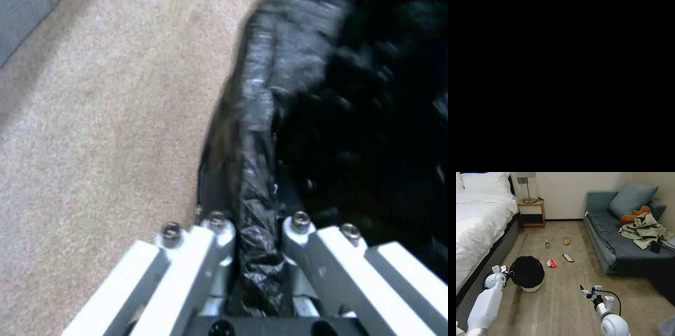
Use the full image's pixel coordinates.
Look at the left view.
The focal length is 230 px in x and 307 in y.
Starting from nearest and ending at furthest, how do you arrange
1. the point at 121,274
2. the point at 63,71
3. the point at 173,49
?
the point at 121,274 < the point at 63,71 < the point at 173,49

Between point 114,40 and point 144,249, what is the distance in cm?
40.2

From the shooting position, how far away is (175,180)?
34.8 cm

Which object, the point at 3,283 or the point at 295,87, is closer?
the point at 295,87

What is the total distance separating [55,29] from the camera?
1.229 feet

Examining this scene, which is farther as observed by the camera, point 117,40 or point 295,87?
point 117,40

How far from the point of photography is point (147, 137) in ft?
1.17

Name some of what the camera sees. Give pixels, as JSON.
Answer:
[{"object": "trash bin", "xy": [354, 117]}]

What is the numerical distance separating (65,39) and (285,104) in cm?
41.0

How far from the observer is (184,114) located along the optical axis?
0.38 meters

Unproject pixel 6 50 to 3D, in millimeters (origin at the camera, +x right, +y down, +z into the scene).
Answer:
(-321, -129, 330)

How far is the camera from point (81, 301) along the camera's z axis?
27.8 centimetres

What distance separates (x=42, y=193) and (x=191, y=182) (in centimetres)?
20.1

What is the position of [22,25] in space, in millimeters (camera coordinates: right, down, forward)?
(-304, -161, 338)

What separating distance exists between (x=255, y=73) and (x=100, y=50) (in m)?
0.35

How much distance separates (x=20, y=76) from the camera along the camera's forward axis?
0.34 meters

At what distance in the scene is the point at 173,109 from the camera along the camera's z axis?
38.2 cm

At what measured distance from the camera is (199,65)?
16.53 inches
